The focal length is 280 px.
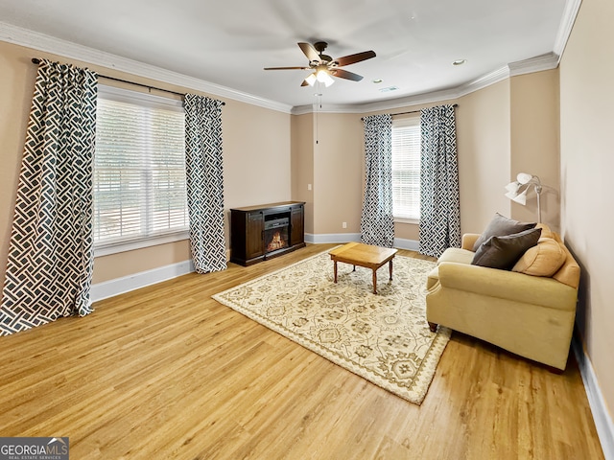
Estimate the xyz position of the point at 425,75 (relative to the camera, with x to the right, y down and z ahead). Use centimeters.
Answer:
(170, -223, 408)

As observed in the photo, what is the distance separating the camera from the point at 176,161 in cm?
411

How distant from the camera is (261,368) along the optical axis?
2201mm

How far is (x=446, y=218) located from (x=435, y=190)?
1.73ft

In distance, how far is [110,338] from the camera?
2.61 meters

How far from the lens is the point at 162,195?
401 cm

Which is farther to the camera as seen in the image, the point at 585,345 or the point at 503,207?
the point at 503,207

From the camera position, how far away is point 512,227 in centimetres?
288

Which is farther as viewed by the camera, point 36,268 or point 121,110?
point 121,110

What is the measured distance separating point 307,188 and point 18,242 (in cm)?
445

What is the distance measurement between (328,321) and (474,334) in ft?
4.22

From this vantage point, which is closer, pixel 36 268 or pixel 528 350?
pixel 528 350

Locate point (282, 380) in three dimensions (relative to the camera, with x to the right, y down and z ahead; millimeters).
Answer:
(-178, 1100, 2064)

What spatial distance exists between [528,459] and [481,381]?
0.59 m

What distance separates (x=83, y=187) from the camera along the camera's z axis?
3.11 metres

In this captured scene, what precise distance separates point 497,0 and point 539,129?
1951 millimetres

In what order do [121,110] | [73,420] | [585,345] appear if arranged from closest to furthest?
1. [73,420]
2. [585,345]
3. [121,110]

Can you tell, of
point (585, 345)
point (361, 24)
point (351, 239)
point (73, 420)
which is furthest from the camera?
point (351, 239)

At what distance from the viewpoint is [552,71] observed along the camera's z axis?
3.51 meters

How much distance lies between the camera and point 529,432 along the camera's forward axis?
160 centimetres

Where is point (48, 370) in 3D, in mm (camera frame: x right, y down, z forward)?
(-1987, 1080, 2180)

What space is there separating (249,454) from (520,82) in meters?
4.91

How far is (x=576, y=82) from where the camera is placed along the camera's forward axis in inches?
98.7
